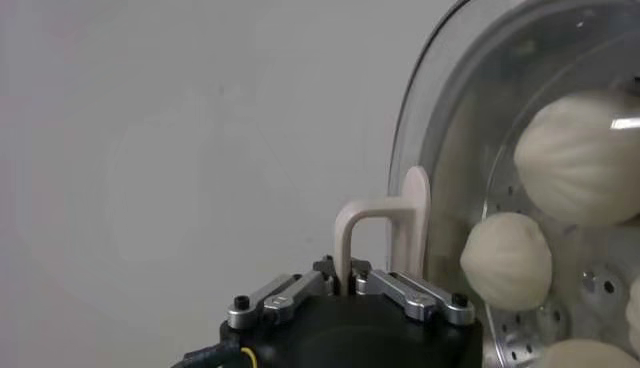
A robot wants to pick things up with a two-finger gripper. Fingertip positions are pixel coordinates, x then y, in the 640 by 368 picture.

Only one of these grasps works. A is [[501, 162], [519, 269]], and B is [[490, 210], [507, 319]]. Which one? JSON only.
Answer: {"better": "B", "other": "finger_hits_object"}

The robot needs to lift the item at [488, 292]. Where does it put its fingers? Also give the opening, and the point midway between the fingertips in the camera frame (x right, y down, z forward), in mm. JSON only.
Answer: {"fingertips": [[498, 206], [520, 321]], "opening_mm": 90, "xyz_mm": [148, 58, 260]}

